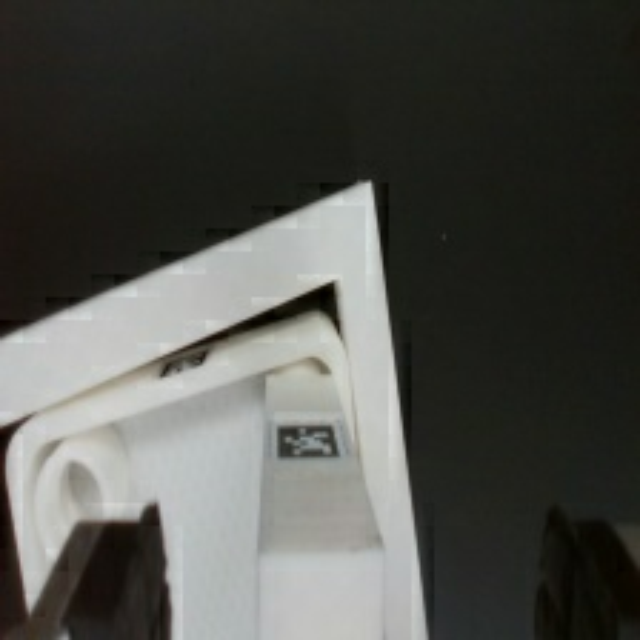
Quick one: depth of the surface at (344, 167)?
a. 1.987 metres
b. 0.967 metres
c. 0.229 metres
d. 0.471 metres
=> c. 0.229 metres
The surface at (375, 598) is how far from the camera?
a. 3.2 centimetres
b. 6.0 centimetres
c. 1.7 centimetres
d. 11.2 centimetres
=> d. 11.2 centimetres
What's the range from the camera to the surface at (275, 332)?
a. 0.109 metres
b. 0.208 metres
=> b. 0.208 metres
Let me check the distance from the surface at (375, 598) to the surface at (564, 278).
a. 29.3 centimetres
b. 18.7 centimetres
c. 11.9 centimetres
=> b. 18.7 centimetres
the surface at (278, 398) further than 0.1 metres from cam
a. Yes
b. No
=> a. Yes
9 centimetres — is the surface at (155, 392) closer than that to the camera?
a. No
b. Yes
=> a. No
